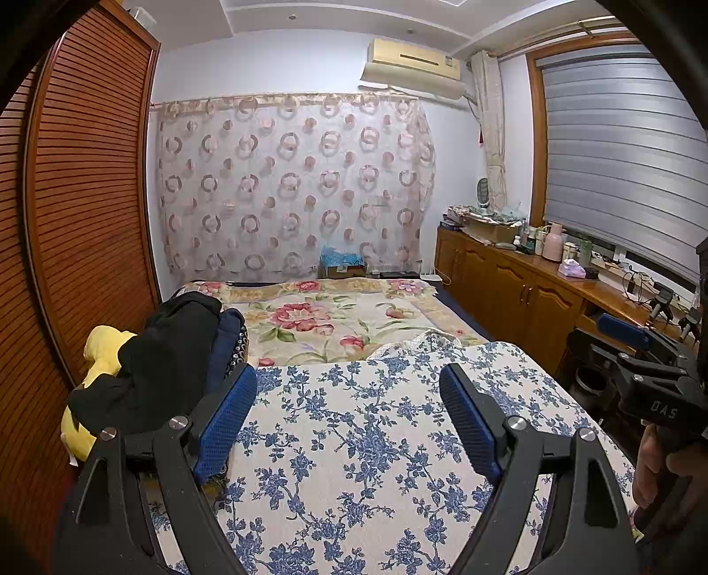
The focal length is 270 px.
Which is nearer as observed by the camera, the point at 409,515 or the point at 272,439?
the point at 409,515

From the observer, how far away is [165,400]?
0.773 feet

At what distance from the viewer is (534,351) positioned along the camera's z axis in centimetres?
126.0

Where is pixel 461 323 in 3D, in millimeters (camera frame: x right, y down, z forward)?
(509, 109, 1142)

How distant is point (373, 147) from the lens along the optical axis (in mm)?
1863

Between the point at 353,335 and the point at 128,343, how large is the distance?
2.713ft

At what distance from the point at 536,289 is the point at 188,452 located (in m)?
1.61

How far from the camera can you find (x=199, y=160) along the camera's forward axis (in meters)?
1.62

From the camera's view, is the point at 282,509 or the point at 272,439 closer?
the point at 282,509

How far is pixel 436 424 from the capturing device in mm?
331

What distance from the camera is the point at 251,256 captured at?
1999 mm

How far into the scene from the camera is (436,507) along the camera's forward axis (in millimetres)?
217

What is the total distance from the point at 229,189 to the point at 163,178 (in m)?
0.57

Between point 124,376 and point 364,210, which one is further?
point 364,210

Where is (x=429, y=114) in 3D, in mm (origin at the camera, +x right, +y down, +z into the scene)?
(674, -1518, 1809)

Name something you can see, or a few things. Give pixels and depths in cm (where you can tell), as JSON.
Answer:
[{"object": "rose-patterned blanket", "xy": [336, 318], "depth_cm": 116.4}, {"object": "slatted wardrobe", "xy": [84, 199]}, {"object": "black garment", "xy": [163, 354], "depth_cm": 25.0}, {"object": "yellow soft toy", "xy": [101, 354]}, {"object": "blue-flowered white cloth", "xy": [376, 442], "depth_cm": 30.8}]

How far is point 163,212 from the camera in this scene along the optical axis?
1.69 m

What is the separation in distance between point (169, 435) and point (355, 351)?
2.881 ft
